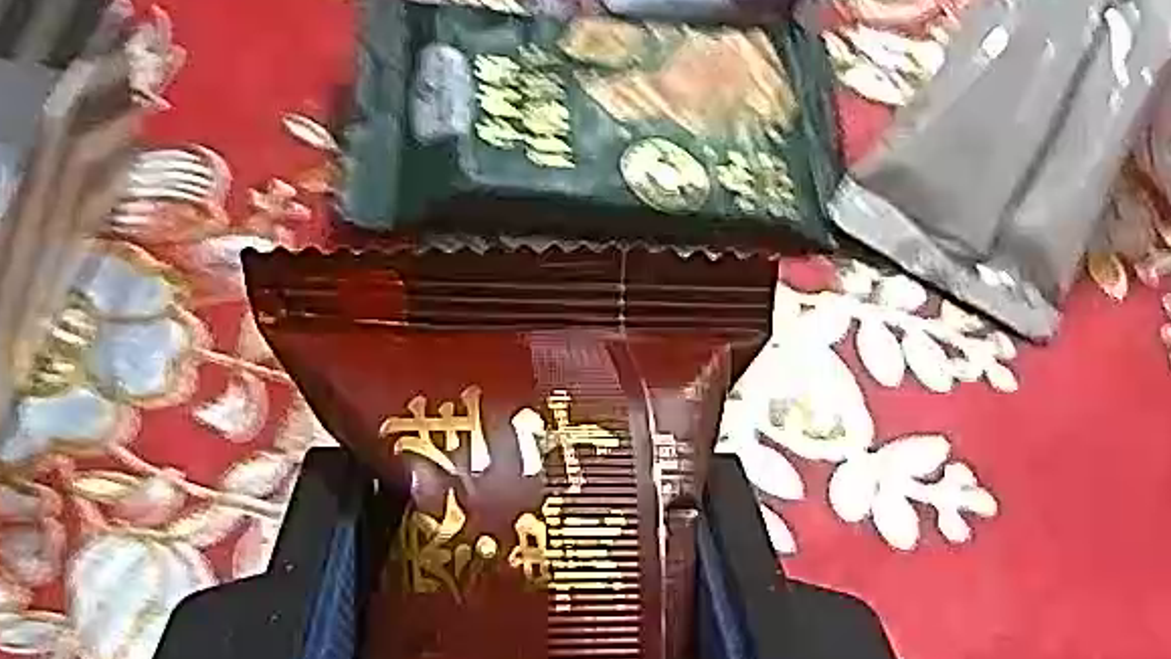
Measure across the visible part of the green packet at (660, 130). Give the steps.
Actual size ≈ 9.2 cm
Endpoints: (348, 107), (834, 143)
Apparent size = √((834 − 348)² + (143 − 107)²) = 487 px
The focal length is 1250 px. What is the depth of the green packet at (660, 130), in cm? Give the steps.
Distance from the camera = focal length × actual size / apparent size = 1250 × 9.2 / 487 = 23.6 cm
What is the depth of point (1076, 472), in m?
0.192
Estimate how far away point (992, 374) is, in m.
0.205
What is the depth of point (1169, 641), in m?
0.169
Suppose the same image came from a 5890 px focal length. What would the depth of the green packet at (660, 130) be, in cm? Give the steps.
Distance from the camera = focal length × actual size / apparent size = 5890 × 9.2 / 487 = 111.3 cm
